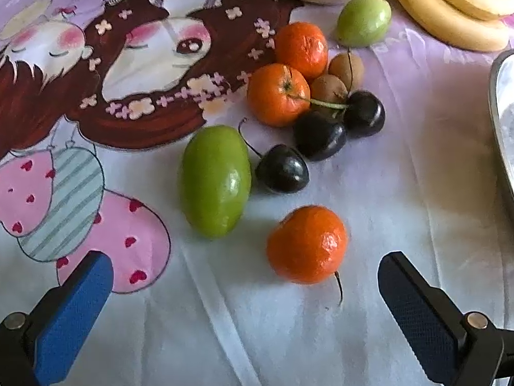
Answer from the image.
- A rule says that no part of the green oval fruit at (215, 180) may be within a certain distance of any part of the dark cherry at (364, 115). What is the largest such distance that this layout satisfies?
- 6 centimetres
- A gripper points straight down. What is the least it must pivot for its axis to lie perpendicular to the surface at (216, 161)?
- 6 deg
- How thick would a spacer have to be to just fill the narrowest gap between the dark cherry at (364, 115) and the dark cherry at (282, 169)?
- 4 centimetres
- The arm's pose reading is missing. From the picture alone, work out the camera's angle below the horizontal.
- 68 deg
